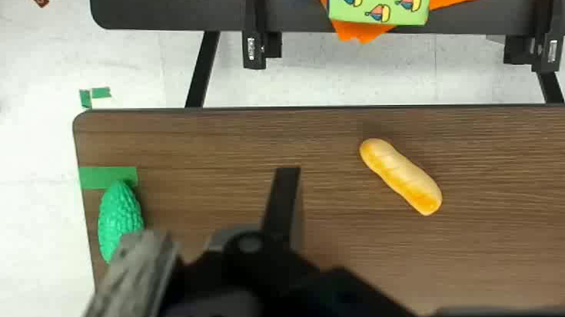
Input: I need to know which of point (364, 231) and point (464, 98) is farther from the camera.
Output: I'd go with point (464, 98).
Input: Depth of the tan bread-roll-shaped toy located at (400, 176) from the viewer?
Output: Maybe 531mm.
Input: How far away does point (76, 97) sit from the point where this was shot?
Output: Point (76, 97) sits about 1356mm away.
